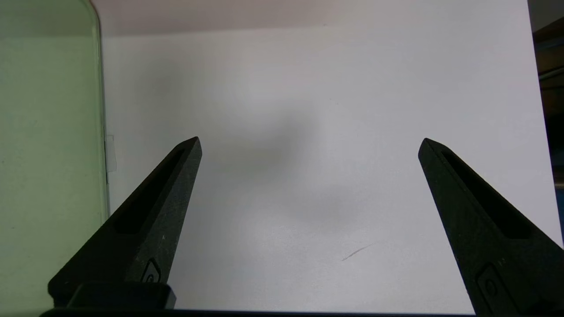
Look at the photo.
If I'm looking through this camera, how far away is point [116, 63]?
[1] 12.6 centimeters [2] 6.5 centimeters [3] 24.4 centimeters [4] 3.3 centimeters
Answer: 3
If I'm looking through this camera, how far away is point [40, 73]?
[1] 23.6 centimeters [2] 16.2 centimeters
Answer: 1
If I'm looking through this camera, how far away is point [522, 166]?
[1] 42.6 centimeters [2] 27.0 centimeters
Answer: 2
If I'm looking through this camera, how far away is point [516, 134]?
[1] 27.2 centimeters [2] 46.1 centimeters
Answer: 1
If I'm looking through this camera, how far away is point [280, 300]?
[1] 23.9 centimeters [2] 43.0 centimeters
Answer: 1
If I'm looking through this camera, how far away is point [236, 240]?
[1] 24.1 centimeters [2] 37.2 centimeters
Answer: 1
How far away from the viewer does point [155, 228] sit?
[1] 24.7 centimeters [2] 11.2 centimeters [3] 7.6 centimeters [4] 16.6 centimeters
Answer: 3
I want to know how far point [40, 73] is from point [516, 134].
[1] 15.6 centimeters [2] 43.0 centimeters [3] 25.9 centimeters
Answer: 2
